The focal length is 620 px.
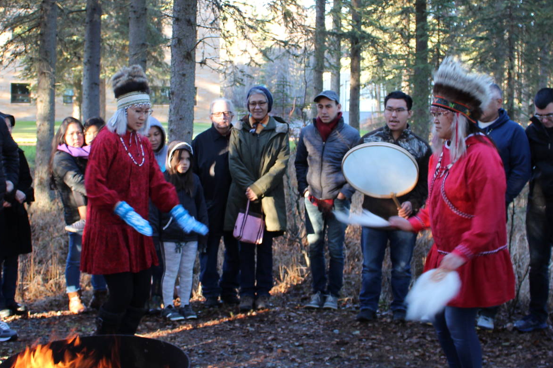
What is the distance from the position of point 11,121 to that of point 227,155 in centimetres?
228

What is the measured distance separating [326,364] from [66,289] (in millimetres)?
3318

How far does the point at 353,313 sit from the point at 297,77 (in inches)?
964

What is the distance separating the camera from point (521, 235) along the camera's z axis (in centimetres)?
856

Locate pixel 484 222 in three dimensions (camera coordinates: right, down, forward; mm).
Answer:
(1232, 221, 3704)

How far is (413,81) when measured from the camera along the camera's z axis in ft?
51.2

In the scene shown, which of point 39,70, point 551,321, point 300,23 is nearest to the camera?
point 551,321

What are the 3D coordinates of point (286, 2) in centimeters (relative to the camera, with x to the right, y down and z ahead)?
(15, -269, 895)

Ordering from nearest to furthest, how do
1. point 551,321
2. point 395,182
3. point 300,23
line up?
point 395,182
point 551,321
point 300,23

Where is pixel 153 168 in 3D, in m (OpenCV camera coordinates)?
(-0.95, -0.12, 4.77)

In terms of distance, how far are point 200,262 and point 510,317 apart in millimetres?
3570

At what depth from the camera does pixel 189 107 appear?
8.62m

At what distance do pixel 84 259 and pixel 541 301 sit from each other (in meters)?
4.22

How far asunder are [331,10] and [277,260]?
27.0ft

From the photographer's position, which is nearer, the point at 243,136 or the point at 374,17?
the point at 243,136

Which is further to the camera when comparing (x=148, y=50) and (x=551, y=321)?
(x=148, y=50)

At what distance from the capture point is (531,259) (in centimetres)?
601

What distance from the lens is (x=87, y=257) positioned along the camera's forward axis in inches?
172

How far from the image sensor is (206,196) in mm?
6955

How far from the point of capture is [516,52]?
54.0 feet

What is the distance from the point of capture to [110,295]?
14.9 feet

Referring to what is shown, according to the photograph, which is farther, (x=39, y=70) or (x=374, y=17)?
(x=374, y=17)

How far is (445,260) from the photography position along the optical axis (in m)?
3.59
